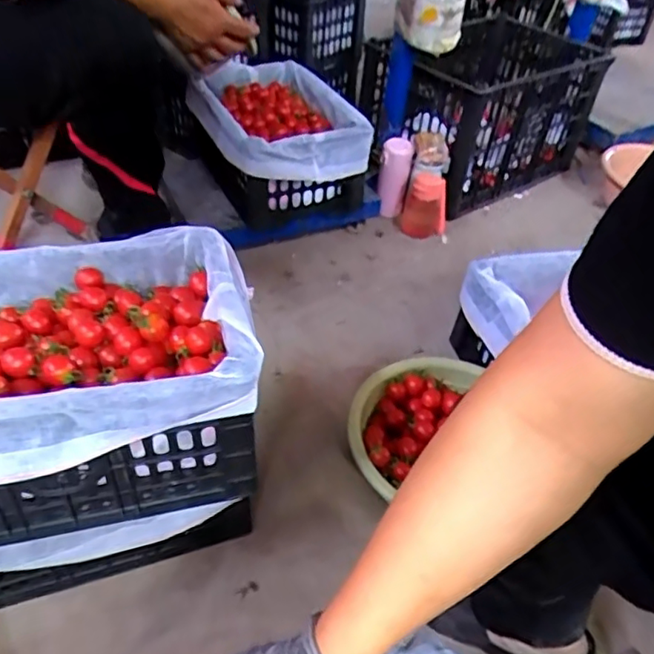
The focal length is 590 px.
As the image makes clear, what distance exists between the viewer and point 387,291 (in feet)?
3.722

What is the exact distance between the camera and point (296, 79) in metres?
1.293

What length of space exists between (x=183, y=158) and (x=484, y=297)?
2.461 ft

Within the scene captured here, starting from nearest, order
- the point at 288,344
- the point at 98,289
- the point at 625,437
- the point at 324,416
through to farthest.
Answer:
1. the point at 625,437
2. the point at 98,289
3. the point at 324,416
4. the point at 288,344

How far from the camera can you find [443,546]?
0.325m

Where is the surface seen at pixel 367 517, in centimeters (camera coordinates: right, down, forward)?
(5.4, 25.7, 78.7)

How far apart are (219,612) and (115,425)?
1.049 feet

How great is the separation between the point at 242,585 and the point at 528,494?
0.482 metres

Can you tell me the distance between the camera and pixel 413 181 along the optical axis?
1.290 metres

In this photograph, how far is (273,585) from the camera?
0.699 meters

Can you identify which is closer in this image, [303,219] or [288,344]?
[288,344]

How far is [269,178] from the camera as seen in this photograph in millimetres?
1030

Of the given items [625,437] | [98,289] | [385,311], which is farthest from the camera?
[385,311]

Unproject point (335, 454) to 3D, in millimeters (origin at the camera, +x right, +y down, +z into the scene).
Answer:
(12, 181, 831)

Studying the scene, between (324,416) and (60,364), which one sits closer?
(60,364)

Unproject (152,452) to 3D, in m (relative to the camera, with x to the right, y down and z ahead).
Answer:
(-0.160, 0.115, 0.531)

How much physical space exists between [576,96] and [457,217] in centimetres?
44.2

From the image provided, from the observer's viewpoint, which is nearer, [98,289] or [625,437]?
[625,437]

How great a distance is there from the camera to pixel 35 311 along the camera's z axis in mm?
569

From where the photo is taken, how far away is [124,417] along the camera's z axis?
0.477 meters

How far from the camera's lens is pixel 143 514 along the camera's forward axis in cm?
56.7

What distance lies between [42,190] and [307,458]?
2.889 feet

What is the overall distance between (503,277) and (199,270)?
0.512 m
